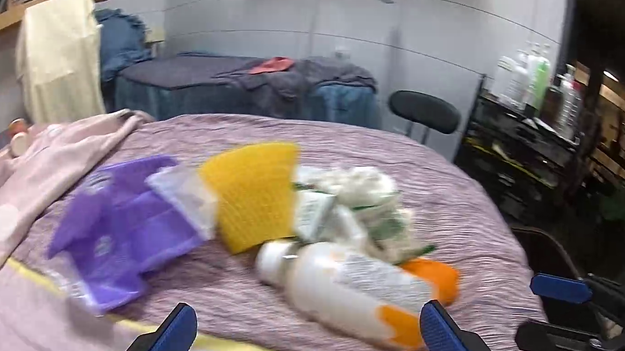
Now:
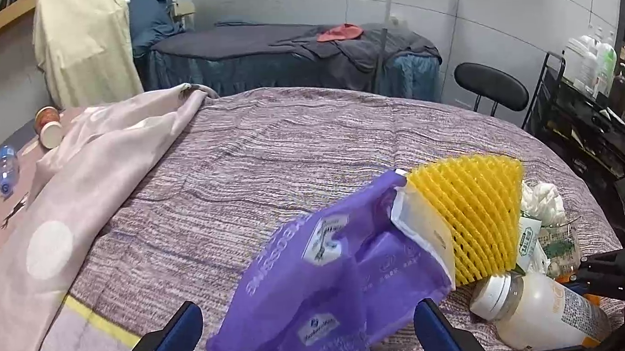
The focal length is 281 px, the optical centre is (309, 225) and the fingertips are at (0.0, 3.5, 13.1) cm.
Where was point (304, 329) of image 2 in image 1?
[97, 246]
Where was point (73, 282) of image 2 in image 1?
[14, 249]
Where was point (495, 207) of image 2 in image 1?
[263, 181]
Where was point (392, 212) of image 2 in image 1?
[150, 178]
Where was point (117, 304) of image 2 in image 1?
[36, 258]
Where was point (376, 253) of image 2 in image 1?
[136, 202]
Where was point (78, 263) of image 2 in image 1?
[20, 236]
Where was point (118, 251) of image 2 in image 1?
[45, 227]
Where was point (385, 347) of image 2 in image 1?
[168, 286]
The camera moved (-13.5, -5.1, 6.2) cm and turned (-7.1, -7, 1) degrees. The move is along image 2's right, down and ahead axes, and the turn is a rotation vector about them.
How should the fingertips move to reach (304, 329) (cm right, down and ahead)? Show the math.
Match in image 1: (97, 246)
Lens distortion: too large to triangulate
Depth by eye ~ 12.2 cm
Right of the camera ~ -0.2 cm
Down from the camera ~ 4.8 cm
Offset = (right, down, depth) - fingertips = (-0.2, 4.8, 12.2) - (0.0, 3.5, 13.1) = (-0.2, 1.3, -0.9) cm
Between the fingers? maybe
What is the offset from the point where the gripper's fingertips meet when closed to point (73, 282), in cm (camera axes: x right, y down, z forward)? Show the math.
Match in image 1: (14, 249)
Lens distortion: large, but it has little effect on this depth
Without the rotation = (14, 249) rotated by (7.1, 7, -1) degrees = (79, 218)
Disparity in y = 218 - 282 = -64 px
Pixels from centre = 218 - 225 = -7 px
Depth = (focal length * move down - pixels from centre * move ahead) / disparity = (281 * (-5.1) - (-7) * 6.2) / (-64) = (-1433.1 - (-43.4)) / (-64) = -1389.7 / (-64) = 21.7 cm
Right of the camera ~ -25.5 cm
Down from the camera ~ 6.1 cm
Offset = (right, down, depth) - fingertips = (-25.5, 6.1, 21.7) - (0.0, 3.5, 13.1) = (-25.5, 2.6, 8.6) cm
Between the fingers? no
